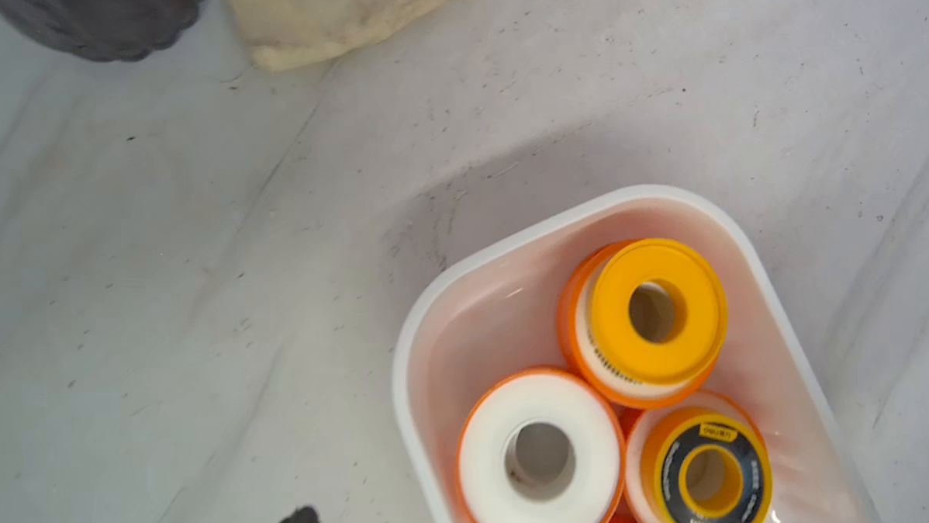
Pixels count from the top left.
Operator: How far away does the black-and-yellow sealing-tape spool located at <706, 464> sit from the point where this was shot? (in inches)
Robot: 9.5 inches
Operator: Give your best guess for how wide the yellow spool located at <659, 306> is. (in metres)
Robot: 0.059 metres
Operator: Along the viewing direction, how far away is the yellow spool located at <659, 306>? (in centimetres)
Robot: 23.2 centimetres
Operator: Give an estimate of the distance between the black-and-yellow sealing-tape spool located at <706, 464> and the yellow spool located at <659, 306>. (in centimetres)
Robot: 7.4 centimetres
